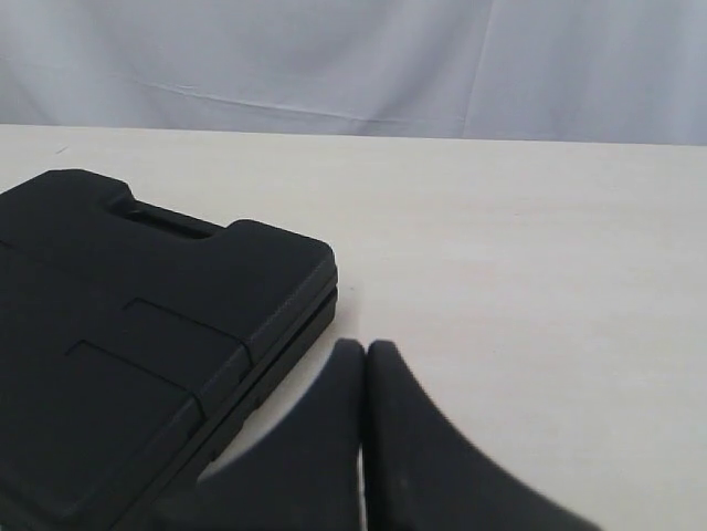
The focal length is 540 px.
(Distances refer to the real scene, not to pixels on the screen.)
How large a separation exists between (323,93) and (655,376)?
816 mm

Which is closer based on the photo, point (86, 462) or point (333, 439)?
point (333, 439)

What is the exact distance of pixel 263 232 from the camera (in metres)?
0.378

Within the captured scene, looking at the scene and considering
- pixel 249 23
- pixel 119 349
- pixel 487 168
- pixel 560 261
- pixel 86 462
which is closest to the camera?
pixel 86 462

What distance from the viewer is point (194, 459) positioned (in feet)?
0.910

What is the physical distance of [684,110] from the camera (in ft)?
3.171

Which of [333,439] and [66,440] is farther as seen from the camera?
[66,440]

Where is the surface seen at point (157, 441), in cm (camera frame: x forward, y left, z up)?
(25.0, 8.9, -9.0)

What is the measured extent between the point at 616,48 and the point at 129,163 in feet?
2.622

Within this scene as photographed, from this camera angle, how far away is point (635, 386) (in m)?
0.344

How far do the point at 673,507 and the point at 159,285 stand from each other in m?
0.306

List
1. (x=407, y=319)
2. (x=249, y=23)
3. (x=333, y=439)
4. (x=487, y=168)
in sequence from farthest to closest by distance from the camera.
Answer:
(x=249, y=23)
(x=487, y=168)
(x=407, y=319)
(x=333, y=439)

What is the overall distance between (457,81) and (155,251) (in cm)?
77.8

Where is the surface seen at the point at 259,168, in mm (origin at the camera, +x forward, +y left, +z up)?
(596, 102, 82)

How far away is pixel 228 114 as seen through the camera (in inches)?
41.39

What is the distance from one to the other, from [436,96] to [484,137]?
122mm

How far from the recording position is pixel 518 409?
1.077 ft

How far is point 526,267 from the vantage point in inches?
17.66

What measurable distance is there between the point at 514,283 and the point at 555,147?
283mm

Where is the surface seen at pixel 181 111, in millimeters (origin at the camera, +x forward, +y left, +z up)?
(1042, 325, 251)

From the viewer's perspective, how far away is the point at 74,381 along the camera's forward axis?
273mm

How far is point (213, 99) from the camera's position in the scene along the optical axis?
3.389 ft
